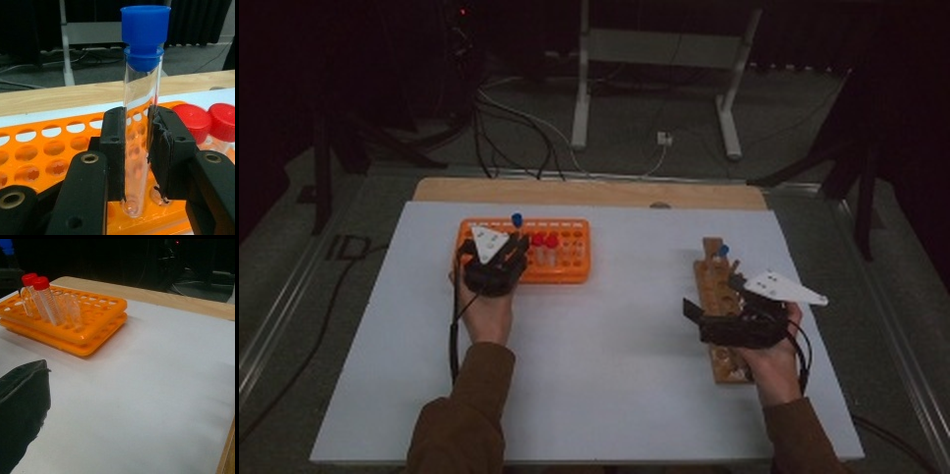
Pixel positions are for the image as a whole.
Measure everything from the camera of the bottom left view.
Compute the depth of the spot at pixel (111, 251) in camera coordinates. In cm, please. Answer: 152.4 cm
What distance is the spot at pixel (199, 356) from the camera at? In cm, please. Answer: 30.5 cm
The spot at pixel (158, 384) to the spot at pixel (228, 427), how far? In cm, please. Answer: 9.5 cm
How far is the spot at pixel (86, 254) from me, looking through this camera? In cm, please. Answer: 161.6 cm
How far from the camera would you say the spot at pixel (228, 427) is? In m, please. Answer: 0.218 m
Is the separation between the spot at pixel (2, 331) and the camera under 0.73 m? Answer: yes
